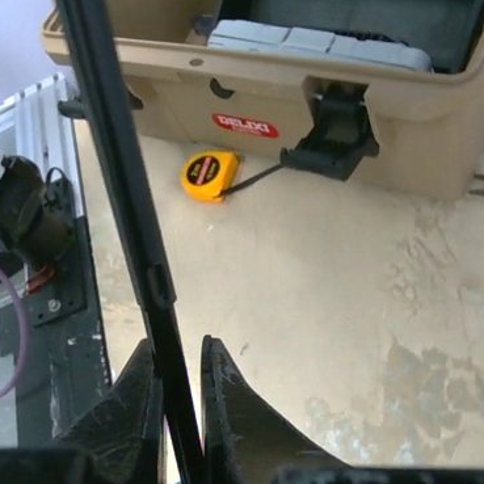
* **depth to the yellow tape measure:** 24.8 in
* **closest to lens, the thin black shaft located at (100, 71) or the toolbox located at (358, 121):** the thin black shaft
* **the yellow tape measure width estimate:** 2.4 in
